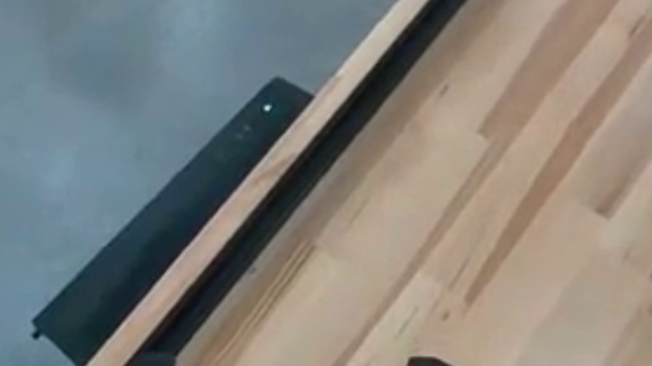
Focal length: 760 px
Estimate the distance from the camera to the point at column 69, row 76. (in cm) Reply in plain English. Answer: I'd estimate 161 centimetres.
How much farther into the scene does the point at column 141, row 102 lie than the point at column 153, row 310, in cm? Reply in plain English. Answer: Close to 108 centimetres.
How far is the point at column 364, row 78 located from the point at column 127, row 15, in cm? Reply in plain English. Answer: Approximately 121 centimetres.
Out of the point at column 127, row 15 and the point at column 364, row 78, which is closer in? Reply in plain English. Answer: The point at column 364, row 78 is nearer.
